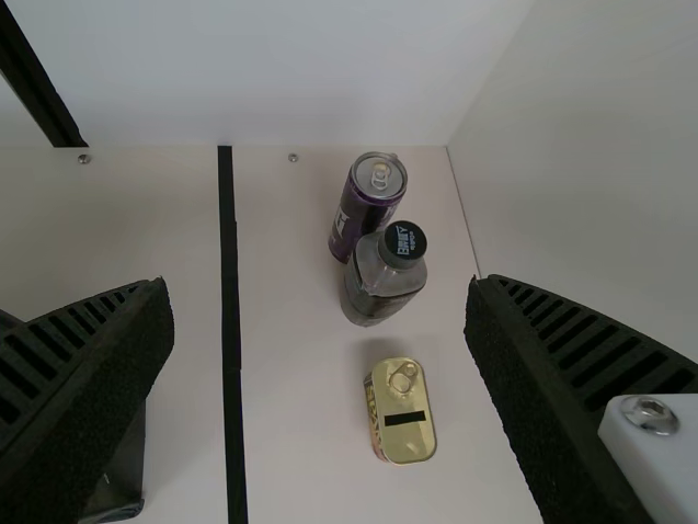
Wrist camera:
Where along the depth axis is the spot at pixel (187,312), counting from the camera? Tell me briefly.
Approximately 47.4 cm.
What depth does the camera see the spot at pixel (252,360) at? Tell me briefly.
It's roughly 46.6 cm from the lens.
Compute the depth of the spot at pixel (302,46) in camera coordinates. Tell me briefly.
44.5 cm, roughly.
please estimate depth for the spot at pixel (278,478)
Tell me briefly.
It's 42.4 cm away.
